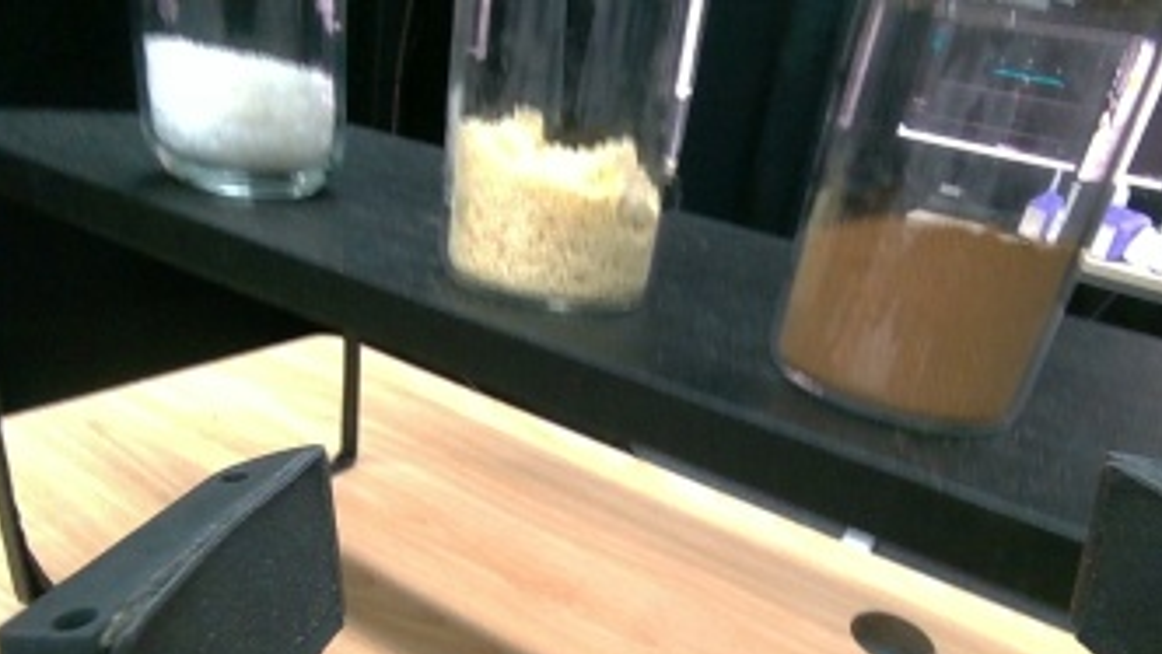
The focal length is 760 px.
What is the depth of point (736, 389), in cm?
16.0
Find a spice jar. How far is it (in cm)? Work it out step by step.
Position in the image: (995, 96)
Endpoints: (822, 160), (1094, 227)
Span in the image = √((1094 − 822)² + (227 − 160)²) = 280 px
Actual span ≈ 5.3 cm
Depth = focal length × actual span / span in the image = 760 × 5.3 / 280 = 14.4 cm
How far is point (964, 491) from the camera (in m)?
0.14
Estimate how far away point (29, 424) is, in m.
0.49
